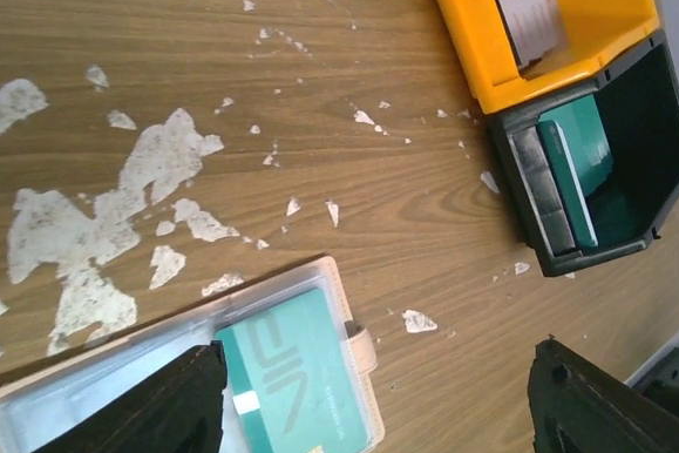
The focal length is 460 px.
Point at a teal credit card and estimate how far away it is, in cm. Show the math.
Pixel: (289, 377)
Edges: (236, 408), (350, 375)
Size in the image = √((350 − 236)² + (408 − 375)²) = 119 px
Physical size ≈ 5.6 cm
Depth = focal length × physical size ÷ size in the image = 460 × 5.6 ÷ 119 = 21.6 cm
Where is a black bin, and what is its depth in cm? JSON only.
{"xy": [636, 90], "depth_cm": 38.2}
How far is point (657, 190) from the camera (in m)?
0.346
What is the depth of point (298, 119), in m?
0.239
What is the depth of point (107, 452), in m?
0.058
